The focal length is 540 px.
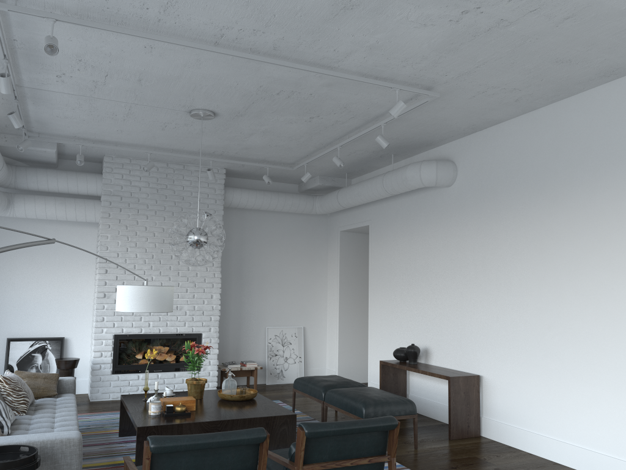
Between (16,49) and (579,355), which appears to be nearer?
(16,49)

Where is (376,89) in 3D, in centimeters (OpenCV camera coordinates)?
(56, -128, 478)

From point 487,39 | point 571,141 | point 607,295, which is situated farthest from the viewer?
point 571,141

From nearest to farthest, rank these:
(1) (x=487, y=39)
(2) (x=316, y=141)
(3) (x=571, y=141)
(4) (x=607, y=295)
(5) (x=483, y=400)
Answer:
(1) (x=487, y=39) < (4) (x=607, y=295) < (3) (x=571, y=141) < (5) (x=483, y=400) < (2) (x=316, y=141)

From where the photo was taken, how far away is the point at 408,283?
6.98 metres

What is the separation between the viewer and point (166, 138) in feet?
21.2

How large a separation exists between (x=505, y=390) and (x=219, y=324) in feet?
13.2

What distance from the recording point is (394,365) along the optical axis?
21.0 ft

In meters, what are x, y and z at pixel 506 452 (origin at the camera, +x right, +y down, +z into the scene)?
(1.79, 2.01, 5.02)

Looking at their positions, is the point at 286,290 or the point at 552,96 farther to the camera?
the point at 286,290

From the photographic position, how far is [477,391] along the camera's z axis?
5593mm

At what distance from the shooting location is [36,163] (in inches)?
285

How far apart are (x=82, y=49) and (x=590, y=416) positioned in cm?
498

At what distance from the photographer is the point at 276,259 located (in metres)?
8.78

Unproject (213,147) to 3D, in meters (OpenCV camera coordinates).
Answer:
(-1.25, -1.10, 6.79)

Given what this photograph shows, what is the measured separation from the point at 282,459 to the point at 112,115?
3989mm

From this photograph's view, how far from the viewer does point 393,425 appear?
128 inches

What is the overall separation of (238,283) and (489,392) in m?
4.26

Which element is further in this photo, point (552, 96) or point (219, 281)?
point (219, 281)

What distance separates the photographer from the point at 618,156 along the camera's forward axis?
14.4 feet

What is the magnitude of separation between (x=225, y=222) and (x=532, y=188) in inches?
188

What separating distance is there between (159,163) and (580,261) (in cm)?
542

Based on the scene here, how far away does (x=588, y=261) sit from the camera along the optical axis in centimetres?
459
